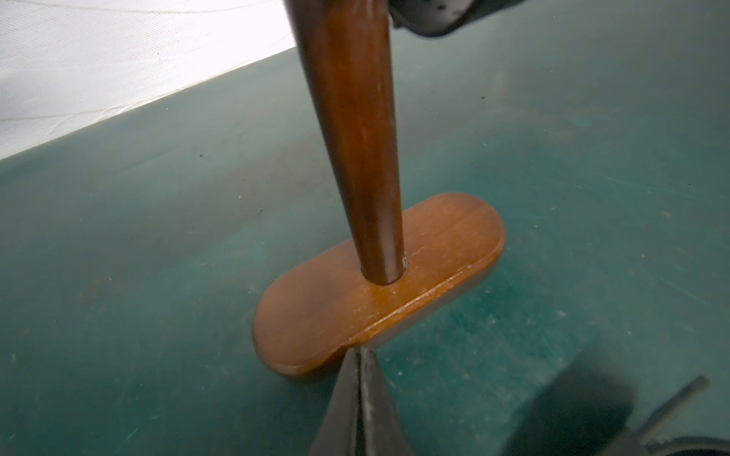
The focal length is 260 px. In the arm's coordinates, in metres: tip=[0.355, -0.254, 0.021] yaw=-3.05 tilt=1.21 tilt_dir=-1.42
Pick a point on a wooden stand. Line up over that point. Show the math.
Wooden stand: at (328, 307)
Going straight down, the gripper lands at: (365, 373)
Gap right in the image ≈ -0.013 m
Gap up in the image ≈ 0.020 m
Image right, in the arm's axes = (cos(yaw), sin(yaw)) = (cos(-3.05), sin(-3.05)) = (-0.996, -0.091)
Image up, in the arm's axes = (-sin(yaw), cos(yaw)) = (0.091, -0.996)
Move = gap right × image right + gap up × image up = -0.013 × (-0.996, -0.091) + 0.020 × (0.091, -0.996) = (0.015, -0.019) m
New position = tip + move = (0.355, -0.254) + (0.015, -0.019) = (0.370, -0.273) m
Length of the move = √(0.015² + (-0.019)²) = 0.024 m
Already lined up (within 0.02 m)? 0.024 ≥ 0.02, so no
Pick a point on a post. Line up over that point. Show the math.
Post: at (340, 29)
Going straight down, the gripper lands at: (365, 373)
Gap right in the image ≈ 0.011 m (measured in the arm's xy plane; from this camera angle, the point appears left of the landing spot)
Gap up in the image ≈ 0.029 m
Image right, in the arm's axes = (cos(yaw), sin(yaw)) = (cos(-3.05), sin(-3.05)) = (-0.996, -0.091)
Image up, in the arm's axes = (-sin(yaw), cos(yaw)) = (0.091, -0.996)
Move = gap right × image right + gap up × image up = 0.011 × (-0.996, -0.091) + 0.029 × (0.091, -0.996) = (-0.008, -0.030) m
New position = tip + move = (0.355, -0.254) + (-0.008, -0.030) = (0.347, -0.284) m
Length of the move = √((-0.008)² + (-0.030)²) = 0.031 m
Already lined up (within 0.02 m)? 0.031 ≥ 0.02, so no
